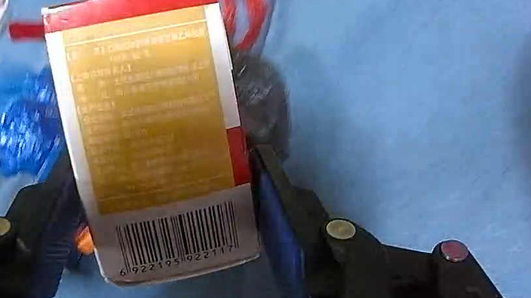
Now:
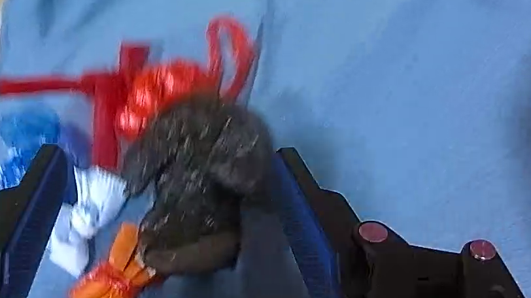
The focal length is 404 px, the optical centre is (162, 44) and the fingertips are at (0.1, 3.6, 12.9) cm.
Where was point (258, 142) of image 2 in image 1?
[272, 90]
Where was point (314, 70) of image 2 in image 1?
[327, 27]
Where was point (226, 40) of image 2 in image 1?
out of view
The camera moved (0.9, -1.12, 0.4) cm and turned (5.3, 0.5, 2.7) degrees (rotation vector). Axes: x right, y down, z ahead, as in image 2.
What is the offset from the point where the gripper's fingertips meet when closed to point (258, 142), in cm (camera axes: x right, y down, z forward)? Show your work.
Same point in image 1: (272, 90)
Lens distortion: too large to triangulate
Estimated depth ≈ 23.1 cm
Right of the camera ≈ 5.7 cm
Down from the camera ≈ 5.8 cm
From the fingertips = (right, down, depth) − fingertips = (5.7, 5.8, 23.1) − (0.1, 3.6, 12.9) = (5.6, 2.2, 10.2) cm
Between the fingers? no
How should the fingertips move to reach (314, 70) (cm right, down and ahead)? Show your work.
Same point in image 1: (327, 27)
Lens distortion: too large to triangulate
Estimated depth ≈ 28.5 cm
Right of the camera ≈ 11.3 cm
Down from the camera ≈ 2.0 cm
From the fingertips = (right, down, depth) − fingertips = (11.3, 2.0, 28.5) − (0.1, 3.6, 12.9) = (11.2, -1.6, 15.6) cm
Between the fingers? no
